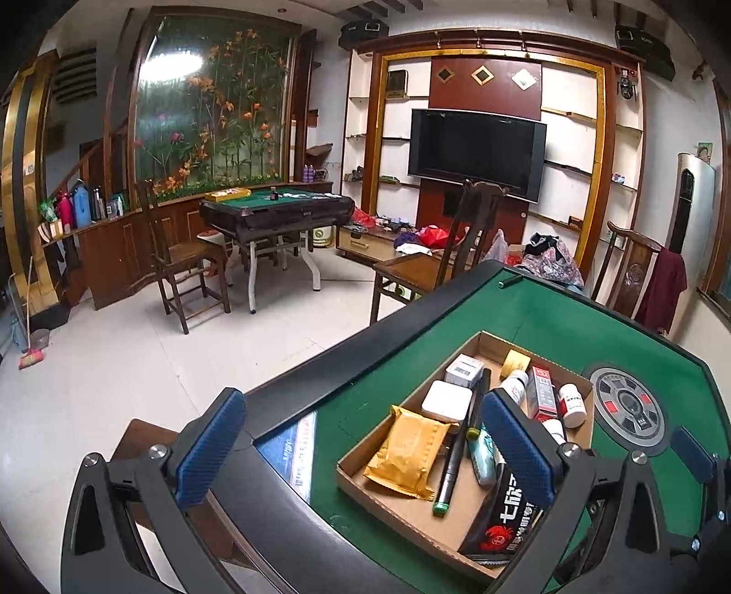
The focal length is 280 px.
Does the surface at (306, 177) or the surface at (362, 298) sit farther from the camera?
the surface at (306, 177)
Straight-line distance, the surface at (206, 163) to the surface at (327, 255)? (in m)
1.62 metres
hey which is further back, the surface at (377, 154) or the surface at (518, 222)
the surface at (377, 154)
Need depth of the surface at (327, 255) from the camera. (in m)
2.90 metres
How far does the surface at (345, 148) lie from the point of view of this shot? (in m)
2.77 metres
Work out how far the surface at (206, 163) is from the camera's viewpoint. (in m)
2.17 metres
